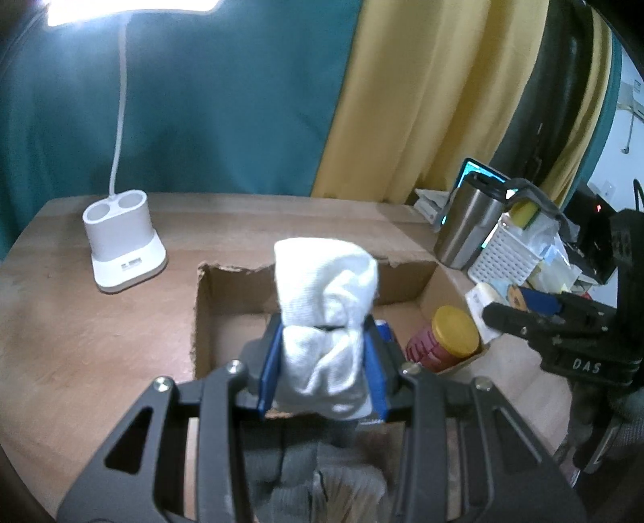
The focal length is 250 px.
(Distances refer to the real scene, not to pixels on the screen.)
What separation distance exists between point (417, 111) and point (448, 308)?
34.6 centimetres

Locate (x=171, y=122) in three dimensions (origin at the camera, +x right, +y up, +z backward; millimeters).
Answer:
(-235, 216, -290)

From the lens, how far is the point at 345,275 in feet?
0.340

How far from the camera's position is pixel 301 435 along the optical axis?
13.6 centimetres

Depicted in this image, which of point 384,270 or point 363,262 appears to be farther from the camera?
point 384,270

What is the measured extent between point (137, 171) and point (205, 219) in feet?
0.579

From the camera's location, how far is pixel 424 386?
65mm

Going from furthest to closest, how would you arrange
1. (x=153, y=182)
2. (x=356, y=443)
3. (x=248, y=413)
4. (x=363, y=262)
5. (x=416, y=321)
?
(x=153, y=182), (x=416, y=321), (x=356, y=443), (x=363, y=262), (x=248, y=413)

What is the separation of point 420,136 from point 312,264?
47.2cm

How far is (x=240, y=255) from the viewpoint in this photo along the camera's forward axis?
31.0 centimetres

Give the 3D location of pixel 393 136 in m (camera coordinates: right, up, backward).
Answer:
(0.132, 0.227, -0.399)

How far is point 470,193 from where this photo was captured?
318 millimetres

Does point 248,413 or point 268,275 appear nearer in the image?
point 248,413

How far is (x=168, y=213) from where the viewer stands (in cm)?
33.6

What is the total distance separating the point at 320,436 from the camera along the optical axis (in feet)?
0.449

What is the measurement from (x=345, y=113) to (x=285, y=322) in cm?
37.5

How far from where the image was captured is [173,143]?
1.043 ft

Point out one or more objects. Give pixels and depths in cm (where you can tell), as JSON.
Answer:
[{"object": "rolled white sock", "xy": [326, 322], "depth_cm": 10.0}, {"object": "wooden table", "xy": [81, 322]}, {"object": "yellow lid", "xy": [447, 338], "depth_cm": 19.0}, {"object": "open cardboard box", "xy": [242, 282], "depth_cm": 20.7}]
